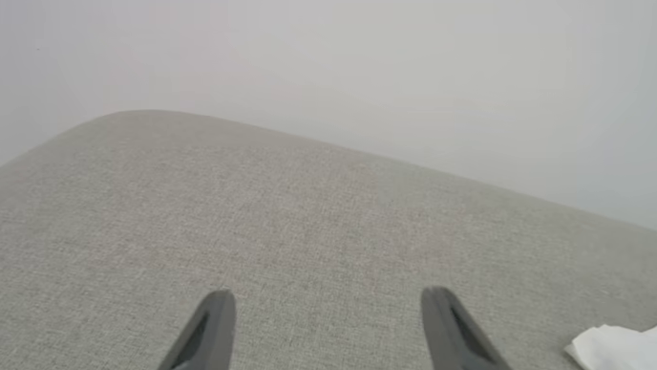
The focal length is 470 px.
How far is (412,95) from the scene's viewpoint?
0.579 m

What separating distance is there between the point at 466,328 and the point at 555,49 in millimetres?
535

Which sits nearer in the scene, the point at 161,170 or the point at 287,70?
the point at 161,170

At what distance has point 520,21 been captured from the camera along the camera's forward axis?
0.526 metres

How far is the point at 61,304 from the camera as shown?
228 mm

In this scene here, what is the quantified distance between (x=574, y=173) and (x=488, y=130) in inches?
4.95

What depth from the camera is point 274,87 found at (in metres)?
0.597

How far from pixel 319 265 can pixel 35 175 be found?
214 millimetres

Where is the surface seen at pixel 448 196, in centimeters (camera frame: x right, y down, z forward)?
(9.6, 1.0, 37.4)

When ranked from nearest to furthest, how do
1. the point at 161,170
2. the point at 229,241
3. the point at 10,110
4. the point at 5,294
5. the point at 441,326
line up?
the point at 441,326 → the point at 5,294 → the point at 229,241 → the point at 161,170 → the point at 10,110

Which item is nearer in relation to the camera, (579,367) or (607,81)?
(579,367)

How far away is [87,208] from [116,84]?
0.378 m

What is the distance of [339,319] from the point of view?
244 mm

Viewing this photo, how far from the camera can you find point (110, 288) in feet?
0.793

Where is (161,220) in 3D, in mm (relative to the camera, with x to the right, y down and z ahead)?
(-106, 23, 298)

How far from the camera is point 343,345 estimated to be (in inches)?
9.03

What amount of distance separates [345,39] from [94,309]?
426 millimetres

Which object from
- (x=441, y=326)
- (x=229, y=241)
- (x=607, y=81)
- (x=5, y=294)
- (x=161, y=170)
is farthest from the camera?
(x=607, y=81)

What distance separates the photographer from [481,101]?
22.46 inches

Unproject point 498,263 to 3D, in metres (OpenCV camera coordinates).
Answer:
(0.111, 0.051, 0.299)

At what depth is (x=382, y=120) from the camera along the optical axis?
59.8 cm

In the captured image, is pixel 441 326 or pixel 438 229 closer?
pixel 441 326

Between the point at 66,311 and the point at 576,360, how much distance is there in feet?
0.860
